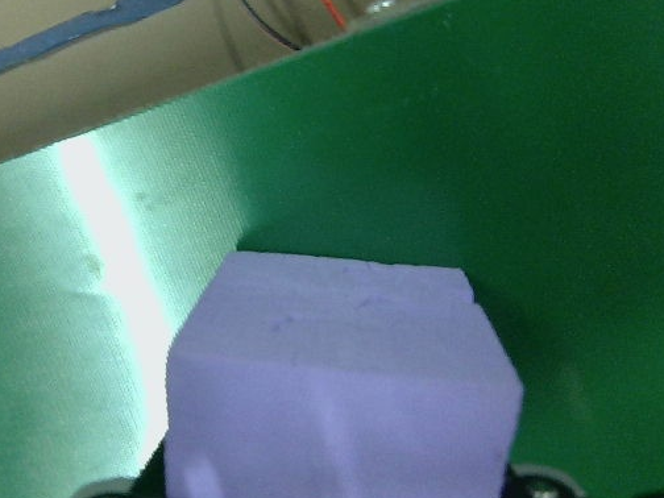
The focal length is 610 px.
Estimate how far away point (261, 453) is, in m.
0.115
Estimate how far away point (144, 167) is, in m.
0.160
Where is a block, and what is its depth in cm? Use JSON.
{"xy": [343, 391], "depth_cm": 11.0}
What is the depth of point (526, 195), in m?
0.142
